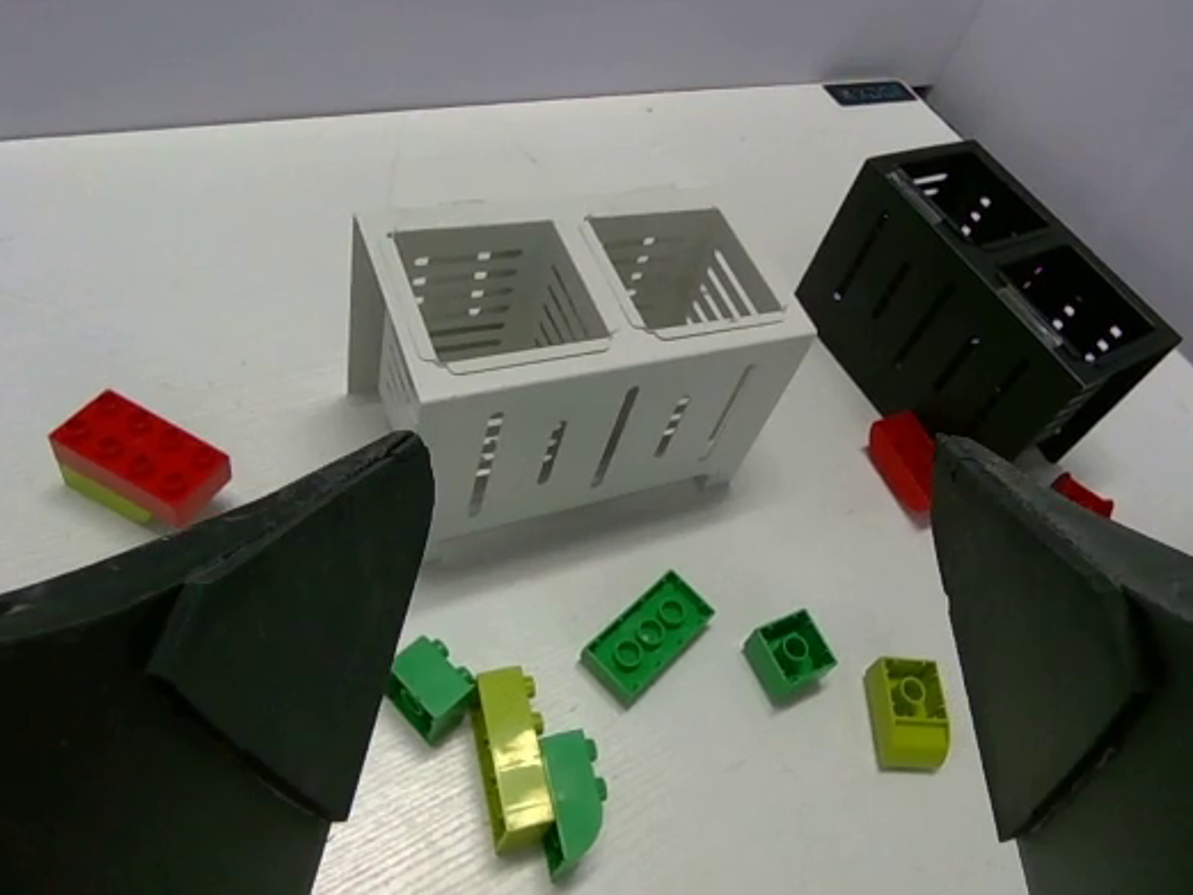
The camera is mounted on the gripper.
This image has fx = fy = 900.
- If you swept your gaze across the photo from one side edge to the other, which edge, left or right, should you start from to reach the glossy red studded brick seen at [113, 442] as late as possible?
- right
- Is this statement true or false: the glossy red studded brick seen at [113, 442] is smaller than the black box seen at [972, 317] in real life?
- true
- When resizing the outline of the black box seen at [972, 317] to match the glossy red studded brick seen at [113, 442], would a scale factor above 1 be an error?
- yes
